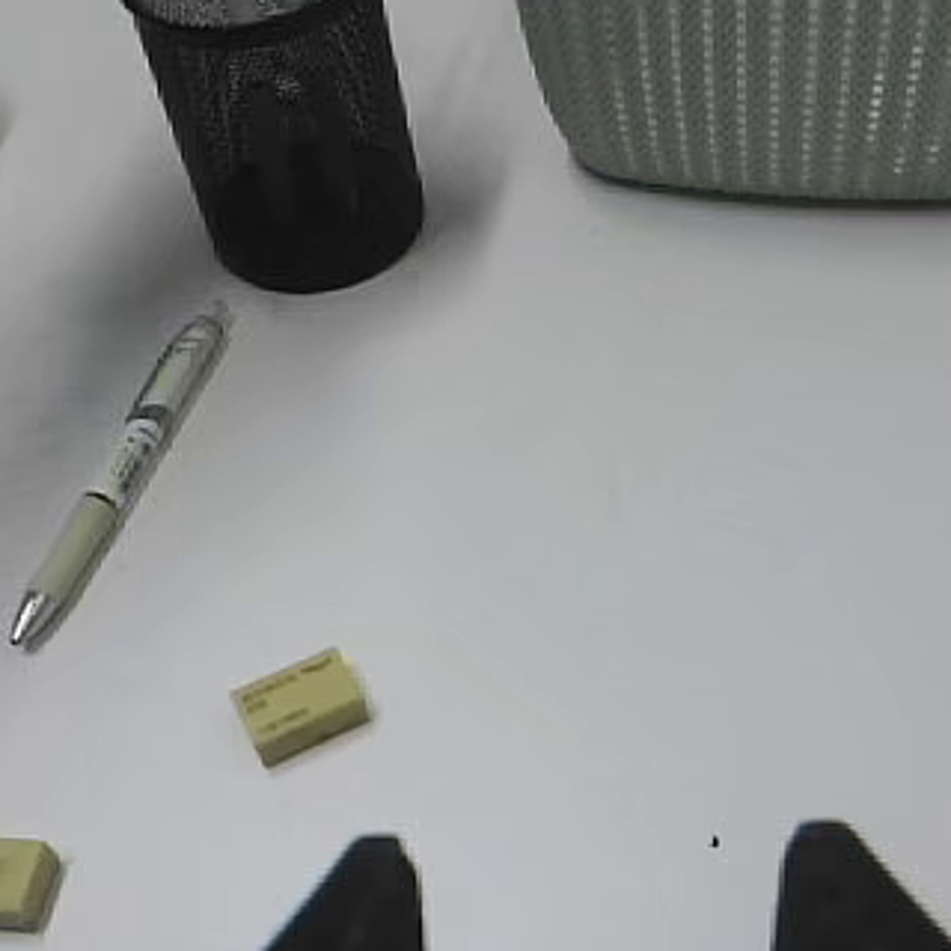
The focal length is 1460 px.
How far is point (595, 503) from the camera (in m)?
0.430
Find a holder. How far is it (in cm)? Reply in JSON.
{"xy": [268, 138], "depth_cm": 45.1}
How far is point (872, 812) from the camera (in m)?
0.365
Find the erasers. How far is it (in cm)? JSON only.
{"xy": [298, 708], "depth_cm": 38.3}
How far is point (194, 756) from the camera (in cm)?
38.9
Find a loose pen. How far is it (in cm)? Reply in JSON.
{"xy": [120, 476], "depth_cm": 43.9}
